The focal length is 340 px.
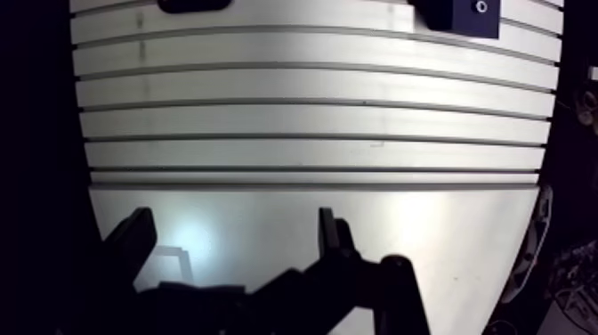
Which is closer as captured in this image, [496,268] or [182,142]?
[182,142]

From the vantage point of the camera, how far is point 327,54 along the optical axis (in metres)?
0.437

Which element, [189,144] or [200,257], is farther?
[200,257]

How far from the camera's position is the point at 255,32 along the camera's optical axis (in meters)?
0.423

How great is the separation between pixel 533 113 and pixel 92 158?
739 mm

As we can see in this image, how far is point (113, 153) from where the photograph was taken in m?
0.480

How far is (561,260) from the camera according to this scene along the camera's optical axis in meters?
1.742

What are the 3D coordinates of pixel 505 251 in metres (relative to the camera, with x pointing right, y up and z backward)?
(0.414, -0.148, -0.570)

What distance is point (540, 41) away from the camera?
42.3cm

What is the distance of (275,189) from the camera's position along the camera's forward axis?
0.504 m

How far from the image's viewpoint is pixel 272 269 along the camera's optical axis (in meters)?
0.562

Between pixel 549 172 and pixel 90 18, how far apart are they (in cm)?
218.5

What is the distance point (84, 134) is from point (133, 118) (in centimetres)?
9.5

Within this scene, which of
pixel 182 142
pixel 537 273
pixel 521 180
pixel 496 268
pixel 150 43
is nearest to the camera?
pixel 150 43

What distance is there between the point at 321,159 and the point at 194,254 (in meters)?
0.262

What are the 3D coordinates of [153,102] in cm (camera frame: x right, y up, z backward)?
(-20.6, 10.7, -45.7)

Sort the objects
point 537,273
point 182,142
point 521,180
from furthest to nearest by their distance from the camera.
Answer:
point 537,273, point 521,180, point 182,142

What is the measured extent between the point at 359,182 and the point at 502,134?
0.260 meters

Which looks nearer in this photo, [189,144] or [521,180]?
[189,144]

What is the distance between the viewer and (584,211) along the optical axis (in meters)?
1.716

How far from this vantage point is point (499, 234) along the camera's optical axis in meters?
0.554

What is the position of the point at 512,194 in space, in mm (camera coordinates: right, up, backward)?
(389, -32, -522)

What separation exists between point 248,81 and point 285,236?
0.802 ft
